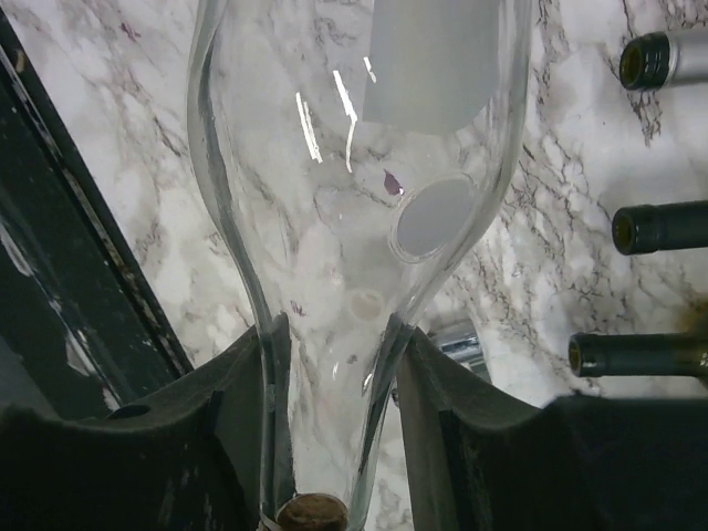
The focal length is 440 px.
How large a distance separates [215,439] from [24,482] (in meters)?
0.04

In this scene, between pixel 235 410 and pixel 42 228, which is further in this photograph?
pixel 42 228

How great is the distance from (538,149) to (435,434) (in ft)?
0.91

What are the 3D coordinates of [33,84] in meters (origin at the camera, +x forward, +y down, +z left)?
(0.304, -0.131, 0.230)

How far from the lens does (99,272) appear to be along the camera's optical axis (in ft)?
1.13

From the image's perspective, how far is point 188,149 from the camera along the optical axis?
0.31 m

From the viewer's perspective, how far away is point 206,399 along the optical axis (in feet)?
0.26

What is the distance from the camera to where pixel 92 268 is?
0.34m

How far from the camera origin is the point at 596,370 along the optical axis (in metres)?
0.29

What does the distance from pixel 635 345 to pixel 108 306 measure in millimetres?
395

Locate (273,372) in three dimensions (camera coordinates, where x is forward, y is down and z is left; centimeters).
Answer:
(11.6, 2.8, 2.2)

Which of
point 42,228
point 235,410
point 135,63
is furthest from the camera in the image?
point 42,228

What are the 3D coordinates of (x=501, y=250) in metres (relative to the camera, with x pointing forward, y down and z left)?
(0.314, -0.013, -0.105)

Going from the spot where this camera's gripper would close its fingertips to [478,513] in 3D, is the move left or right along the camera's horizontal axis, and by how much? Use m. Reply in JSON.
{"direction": "right", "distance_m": 0.020}

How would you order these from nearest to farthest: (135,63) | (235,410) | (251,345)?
(235,410) < (251,345) < (135,63)

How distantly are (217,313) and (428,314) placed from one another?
0.17 metres

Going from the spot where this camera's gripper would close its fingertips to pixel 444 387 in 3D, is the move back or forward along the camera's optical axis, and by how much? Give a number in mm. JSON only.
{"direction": "back", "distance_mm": 66}

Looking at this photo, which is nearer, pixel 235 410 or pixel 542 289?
pixel 235 410

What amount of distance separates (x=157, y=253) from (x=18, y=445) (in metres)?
0.33

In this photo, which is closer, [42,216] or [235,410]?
[235,410]

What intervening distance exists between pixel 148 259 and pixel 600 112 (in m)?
0.34

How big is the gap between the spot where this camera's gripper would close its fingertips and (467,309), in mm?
204

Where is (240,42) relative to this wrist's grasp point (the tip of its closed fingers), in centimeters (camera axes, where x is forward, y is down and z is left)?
(3.9, -11.8, 4.5)

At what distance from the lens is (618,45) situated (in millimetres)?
266

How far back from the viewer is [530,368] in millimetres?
344

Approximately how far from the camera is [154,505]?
5.6 cm

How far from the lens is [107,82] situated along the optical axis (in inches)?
11.69
